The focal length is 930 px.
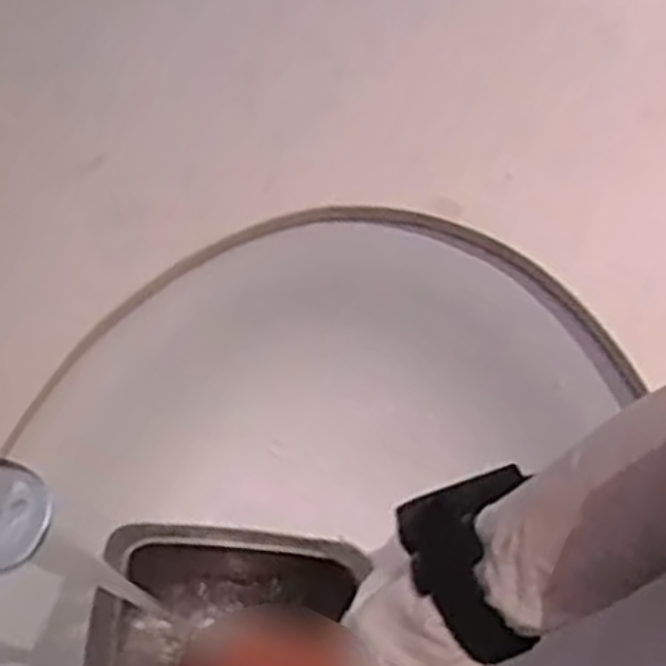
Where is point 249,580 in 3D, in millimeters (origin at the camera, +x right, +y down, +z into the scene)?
(-48, 143, 552)

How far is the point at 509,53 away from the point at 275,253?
8.73 inches

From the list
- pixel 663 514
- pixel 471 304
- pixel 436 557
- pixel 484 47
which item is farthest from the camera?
pixel 484 47

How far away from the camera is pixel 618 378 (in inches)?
21.23

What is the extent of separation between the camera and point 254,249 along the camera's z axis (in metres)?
0.557

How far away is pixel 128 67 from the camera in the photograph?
0.596 m

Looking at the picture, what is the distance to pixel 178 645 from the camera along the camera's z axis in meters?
0.529

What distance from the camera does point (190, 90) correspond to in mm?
594

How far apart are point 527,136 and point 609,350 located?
0.586 feet

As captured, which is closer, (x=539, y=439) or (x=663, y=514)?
(x=663, y=514)

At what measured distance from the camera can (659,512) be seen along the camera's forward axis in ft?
1.198

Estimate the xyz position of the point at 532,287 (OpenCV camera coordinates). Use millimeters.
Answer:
(119, -27, 550)

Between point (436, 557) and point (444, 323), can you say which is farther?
point (444, 323)

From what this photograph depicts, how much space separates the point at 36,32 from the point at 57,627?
365 millimetres

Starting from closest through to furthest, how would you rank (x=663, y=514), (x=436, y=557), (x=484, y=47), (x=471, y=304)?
(x=663, y=514)
(x=436, y=557)
(x=471, y=304)
(x=484, y=47)

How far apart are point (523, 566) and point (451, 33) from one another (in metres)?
0.382

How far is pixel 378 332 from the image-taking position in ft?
1.901

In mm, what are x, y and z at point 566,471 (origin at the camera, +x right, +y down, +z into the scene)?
(99, 58, 391)

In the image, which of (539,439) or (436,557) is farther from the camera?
(539,439)

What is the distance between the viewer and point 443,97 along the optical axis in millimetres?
633

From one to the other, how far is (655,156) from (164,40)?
334mm

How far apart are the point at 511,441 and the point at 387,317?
0.367 feet

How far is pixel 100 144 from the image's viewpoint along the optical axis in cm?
57.7
